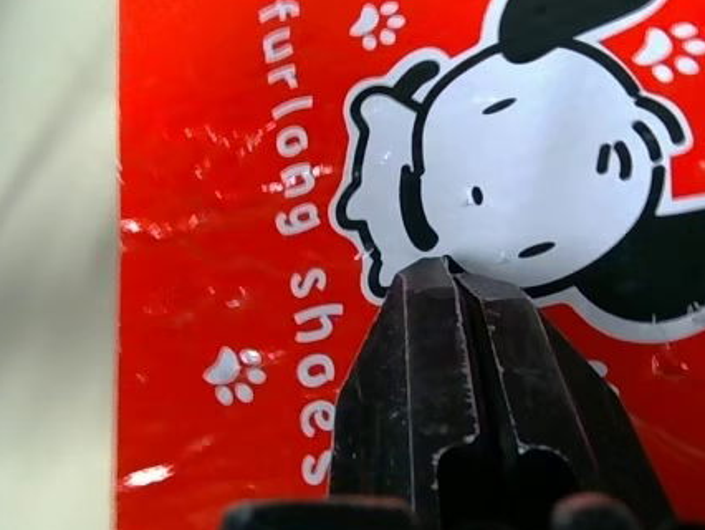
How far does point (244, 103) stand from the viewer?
14.6 centimetres

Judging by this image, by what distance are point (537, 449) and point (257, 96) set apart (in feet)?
0.352

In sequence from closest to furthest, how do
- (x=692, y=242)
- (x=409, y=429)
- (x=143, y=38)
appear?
(x=409, y=429) → (x=692, y=242) → (x=143, y=38)

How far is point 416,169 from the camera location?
4.90 inches

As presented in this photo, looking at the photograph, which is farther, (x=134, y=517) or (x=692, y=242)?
(x=134, y=517)

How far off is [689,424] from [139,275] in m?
0.111

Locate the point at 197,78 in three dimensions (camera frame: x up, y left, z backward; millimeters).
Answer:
(43, 36, -154)

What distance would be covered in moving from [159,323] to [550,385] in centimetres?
9.4

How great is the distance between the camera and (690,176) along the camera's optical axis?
102mm

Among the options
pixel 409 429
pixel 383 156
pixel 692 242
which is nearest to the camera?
pixel 409 429

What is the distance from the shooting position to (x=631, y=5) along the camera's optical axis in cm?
11.3

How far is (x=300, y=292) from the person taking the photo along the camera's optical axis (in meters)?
0.127

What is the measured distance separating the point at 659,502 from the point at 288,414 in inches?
2.93

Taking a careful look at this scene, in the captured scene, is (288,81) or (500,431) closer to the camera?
(500,431)

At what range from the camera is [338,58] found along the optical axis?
13.9 centimetres

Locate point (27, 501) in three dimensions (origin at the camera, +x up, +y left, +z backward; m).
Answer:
(-0.072, 0.099, -0.206)

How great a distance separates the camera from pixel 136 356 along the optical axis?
0.457ft

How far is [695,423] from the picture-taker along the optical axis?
92 millimetres

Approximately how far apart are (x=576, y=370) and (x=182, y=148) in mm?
108

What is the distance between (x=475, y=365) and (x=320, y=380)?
54 mm

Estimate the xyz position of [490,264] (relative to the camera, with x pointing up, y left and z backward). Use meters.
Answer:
(0.000, -0.024, -0.113)

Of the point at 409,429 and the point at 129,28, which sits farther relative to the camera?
the point at 129,28

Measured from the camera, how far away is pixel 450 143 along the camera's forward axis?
123 mm
